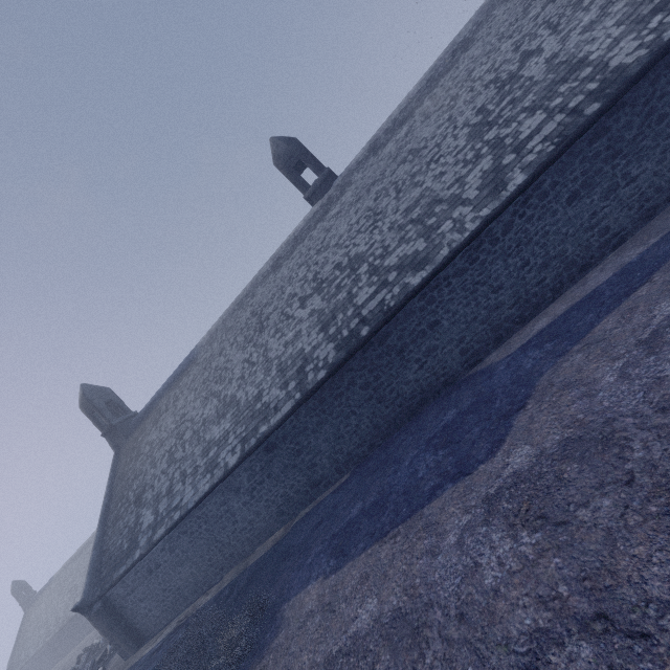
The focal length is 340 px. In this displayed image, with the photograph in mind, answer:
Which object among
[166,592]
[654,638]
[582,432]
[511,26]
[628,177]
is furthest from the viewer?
[166,592]

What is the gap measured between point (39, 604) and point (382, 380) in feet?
228

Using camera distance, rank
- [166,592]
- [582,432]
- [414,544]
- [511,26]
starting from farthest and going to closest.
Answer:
[166,592] → [511,26] → [414,544] → [582,432]

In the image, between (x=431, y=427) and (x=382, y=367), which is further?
(x=382, y=367)

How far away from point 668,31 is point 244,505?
17.9 metres

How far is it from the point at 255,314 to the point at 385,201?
7.77 meters

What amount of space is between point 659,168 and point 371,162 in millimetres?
10051

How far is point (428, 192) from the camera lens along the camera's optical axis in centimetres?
1120

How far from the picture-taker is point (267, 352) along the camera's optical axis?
1367cm

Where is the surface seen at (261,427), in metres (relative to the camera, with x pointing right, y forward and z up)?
(-2.61, 11.87, -3.28)

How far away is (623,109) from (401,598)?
1149cm

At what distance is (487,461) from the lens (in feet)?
18.9

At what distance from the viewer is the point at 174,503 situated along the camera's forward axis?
13.7 meters

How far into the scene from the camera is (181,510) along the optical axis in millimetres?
13094

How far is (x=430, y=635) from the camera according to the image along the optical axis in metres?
3.92

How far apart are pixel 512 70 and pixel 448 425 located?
1151cm

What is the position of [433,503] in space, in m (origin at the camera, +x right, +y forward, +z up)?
(1.77, 6.00, -3.01)

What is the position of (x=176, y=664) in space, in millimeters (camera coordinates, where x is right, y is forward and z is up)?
(-4235, 8945, -8792)

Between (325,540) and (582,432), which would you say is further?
(325,540)

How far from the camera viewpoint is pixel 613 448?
13.1ft

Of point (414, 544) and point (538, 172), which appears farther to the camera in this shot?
point (538, 172)

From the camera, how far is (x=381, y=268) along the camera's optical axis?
36.3 ft

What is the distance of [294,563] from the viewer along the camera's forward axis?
871 cm
